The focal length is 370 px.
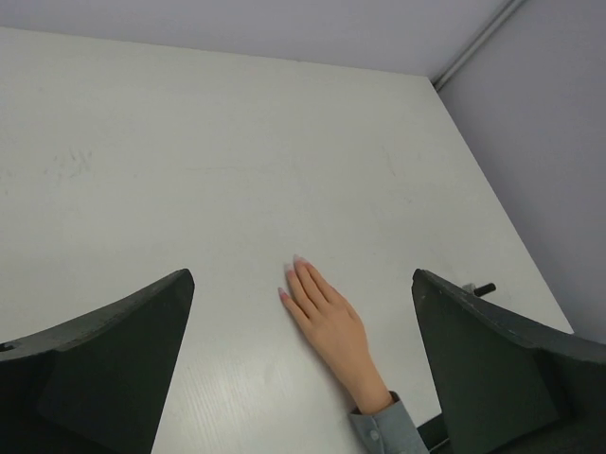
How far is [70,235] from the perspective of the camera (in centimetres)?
43.5

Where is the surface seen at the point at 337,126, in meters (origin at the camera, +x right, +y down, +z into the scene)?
(0.064, -0.209, 0.728)

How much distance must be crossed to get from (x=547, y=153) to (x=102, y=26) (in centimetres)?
88.3

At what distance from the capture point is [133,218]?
476 millimetres

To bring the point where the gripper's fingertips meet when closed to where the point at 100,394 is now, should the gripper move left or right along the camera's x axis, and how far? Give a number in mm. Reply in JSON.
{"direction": "left", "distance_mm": 45}

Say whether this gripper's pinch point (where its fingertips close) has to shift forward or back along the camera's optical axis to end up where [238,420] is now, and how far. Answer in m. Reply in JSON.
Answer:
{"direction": "forward", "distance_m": 0.275}

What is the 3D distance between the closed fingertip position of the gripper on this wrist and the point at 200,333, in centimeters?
34.1

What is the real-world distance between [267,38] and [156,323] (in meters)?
0.703

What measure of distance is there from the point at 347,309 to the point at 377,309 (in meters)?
0.075

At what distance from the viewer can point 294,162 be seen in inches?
25.13

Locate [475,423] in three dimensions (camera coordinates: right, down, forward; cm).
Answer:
(4.4, 4.9, 9.4)

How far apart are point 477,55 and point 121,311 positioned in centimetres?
103.5

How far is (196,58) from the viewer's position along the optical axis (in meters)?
0.646

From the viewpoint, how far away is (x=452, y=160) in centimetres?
84.7

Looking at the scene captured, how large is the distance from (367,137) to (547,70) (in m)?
0.414

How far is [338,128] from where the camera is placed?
728 mm

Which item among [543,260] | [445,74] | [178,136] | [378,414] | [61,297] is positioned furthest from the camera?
[445,74]

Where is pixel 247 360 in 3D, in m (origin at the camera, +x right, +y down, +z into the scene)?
(-0.071, 0.158, 0.458)

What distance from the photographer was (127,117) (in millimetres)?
535

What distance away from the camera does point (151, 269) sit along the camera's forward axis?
458 millimetres

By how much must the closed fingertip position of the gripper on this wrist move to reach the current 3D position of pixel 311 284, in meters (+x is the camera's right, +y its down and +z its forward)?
(0.012, 0.055, 0.374)

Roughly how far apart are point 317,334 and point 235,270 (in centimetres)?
13.8

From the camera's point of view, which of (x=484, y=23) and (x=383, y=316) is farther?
(x=484, y=23)

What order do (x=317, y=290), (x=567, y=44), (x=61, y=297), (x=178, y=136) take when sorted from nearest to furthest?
(x=61, y=297)
(x=317, y=290)
(x=178, y=136)
(x=567, y=44)

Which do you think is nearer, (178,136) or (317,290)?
(317,290)

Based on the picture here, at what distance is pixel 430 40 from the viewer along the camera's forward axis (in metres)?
0.850
